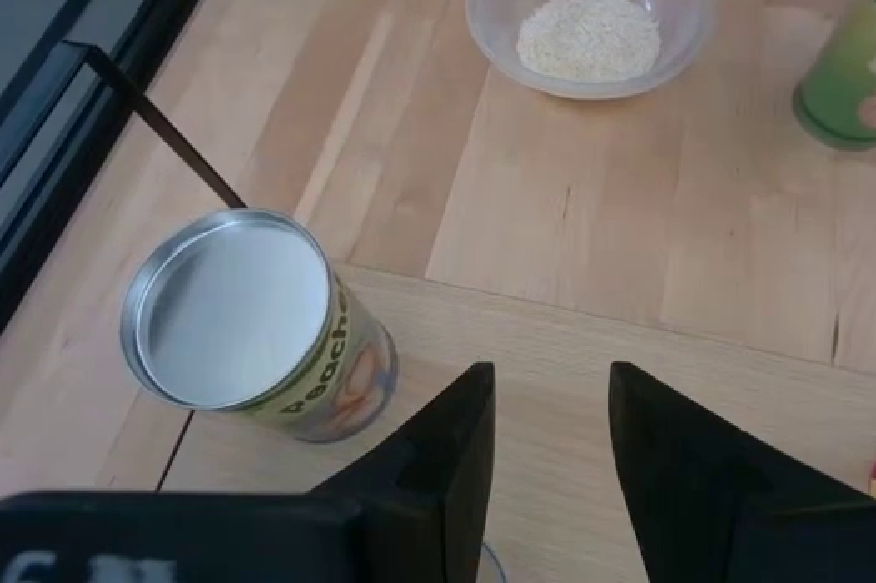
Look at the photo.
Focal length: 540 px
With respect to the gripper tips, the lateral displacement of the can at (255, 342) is 0.09m left.
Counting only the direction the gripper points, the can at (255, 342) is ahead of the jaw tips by 0.06m.
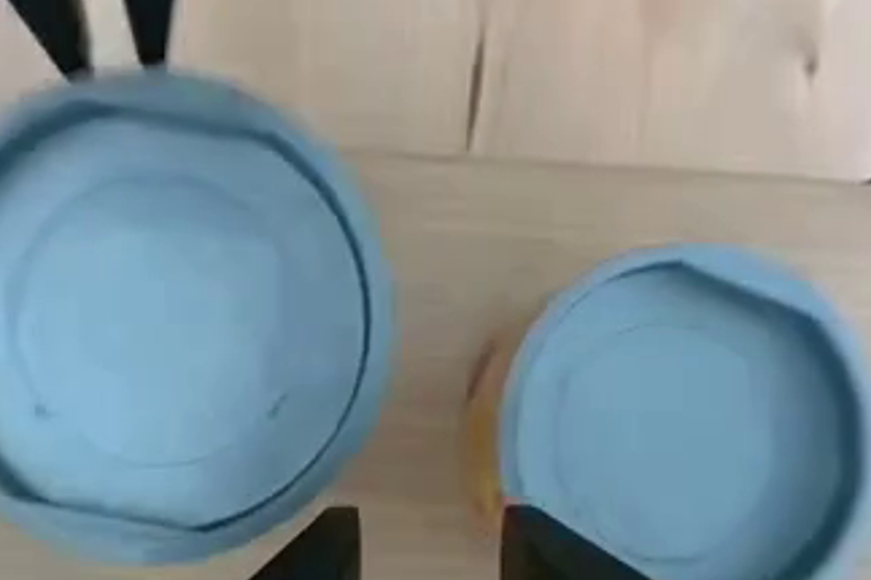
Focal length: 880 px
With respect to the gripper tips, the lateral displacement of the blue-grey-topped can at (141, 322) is 0.04m left.
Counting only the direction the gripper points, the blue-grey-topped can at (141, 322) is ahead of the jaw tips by 0.02m.
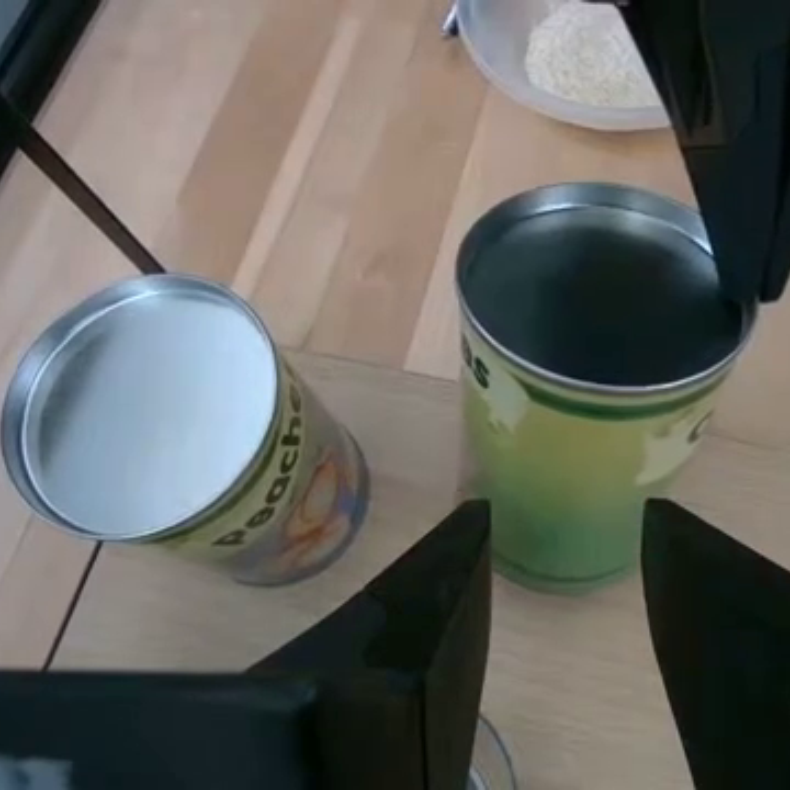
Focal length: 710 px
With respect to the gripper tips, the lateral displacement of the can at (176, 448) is 0.09m left.
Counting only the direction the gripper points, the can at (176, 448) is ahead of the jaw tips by 0.06m.
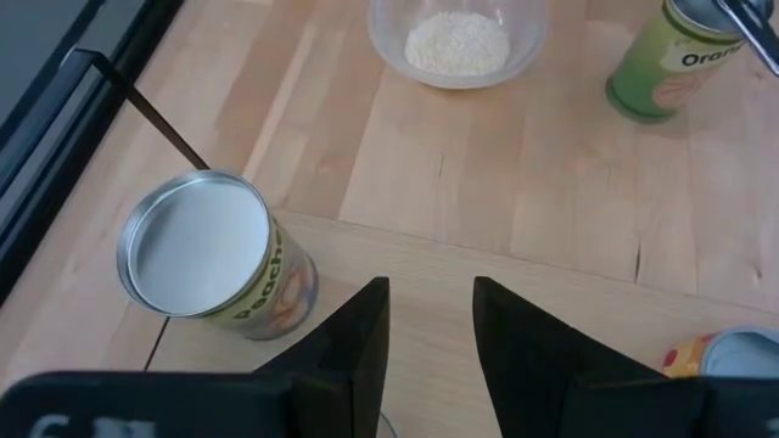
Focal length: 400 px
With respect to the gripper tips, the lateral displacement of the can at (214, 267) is 0.09m left.
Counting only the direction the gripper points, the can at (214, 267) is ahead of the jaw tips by 0.06m.
